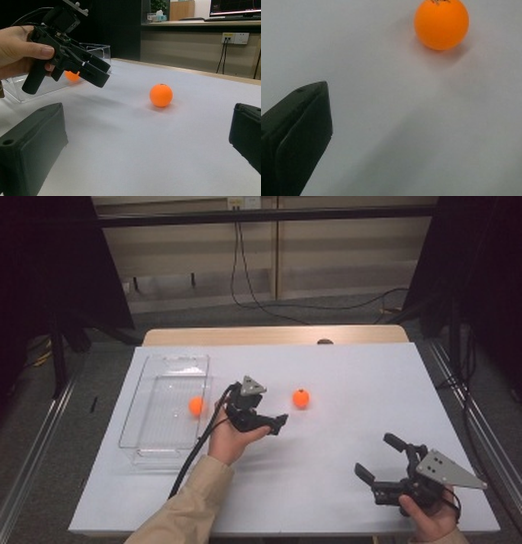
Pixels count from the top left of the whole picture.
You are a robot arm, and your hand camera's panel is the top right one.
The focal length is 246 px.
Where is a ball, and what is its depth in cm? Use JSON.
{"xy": [442, 22], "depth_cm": 16.5}
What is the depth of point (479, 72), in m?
0.184
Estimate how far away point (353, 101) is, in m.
0.162
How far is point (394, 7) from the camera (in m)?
0.219
